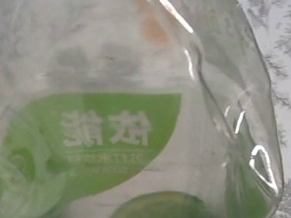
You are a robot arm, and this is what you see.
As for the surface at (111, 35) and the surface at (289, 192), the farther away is the surface at (111, 35).
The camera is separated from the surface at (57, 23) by 15 inches.
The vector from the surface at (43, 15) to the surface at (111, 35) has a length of 3 inches.
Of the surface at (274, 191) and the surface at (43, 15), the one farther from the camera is the surface at (43, 15).
